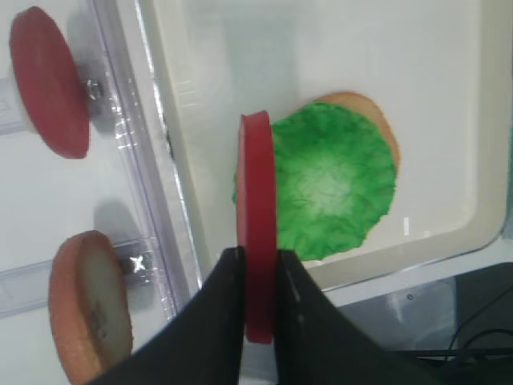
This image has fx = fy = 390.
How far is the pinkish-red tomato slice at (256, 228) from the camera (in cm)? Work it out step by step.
True size ≈ 6.7 cm
Opposite edges: (254, 114), (258, 342)
Apparent size = sqrt((258 - 254)^2 + (342 - 114)^2) = 228 px
Depth = focal length * true size / apparent size = 390 * 6.7 / 228 = 11.5 cm
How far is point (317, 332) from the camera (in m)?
0.074
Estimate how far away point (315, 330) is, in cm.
7.4
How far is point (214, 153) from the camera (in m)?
0.287
